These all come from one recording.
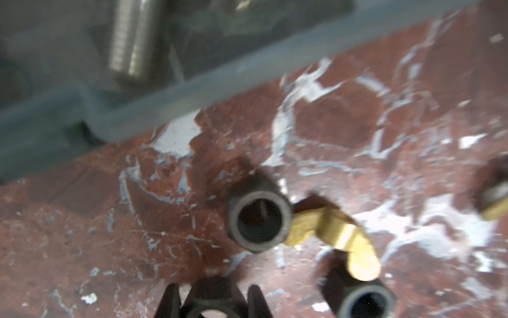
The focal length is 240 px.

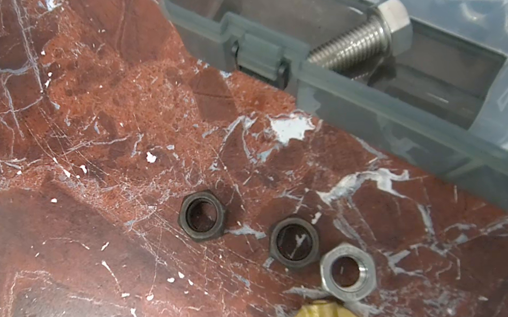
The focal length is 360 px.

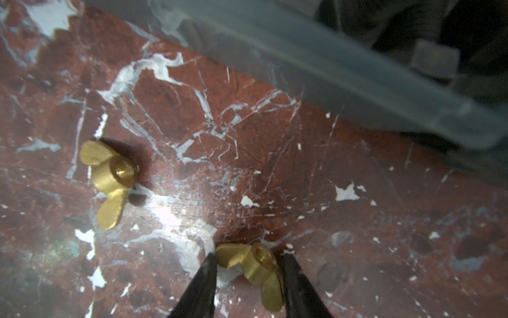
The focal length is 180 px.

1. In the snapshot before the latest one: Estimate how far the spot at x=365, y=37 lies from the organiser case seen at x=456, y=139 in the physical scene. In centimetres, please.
6.6 cm.
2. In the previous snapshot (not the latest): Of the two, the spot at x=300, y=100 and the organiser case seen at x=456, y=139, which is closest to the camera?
The organiser case seen at x=456, y=139.
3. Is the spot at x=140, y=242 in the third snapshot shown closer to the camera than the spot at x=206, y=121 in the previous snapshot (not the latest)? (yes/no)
Yes.
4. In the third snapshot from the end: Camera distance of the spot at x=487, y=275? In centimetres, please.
13.0 cm.
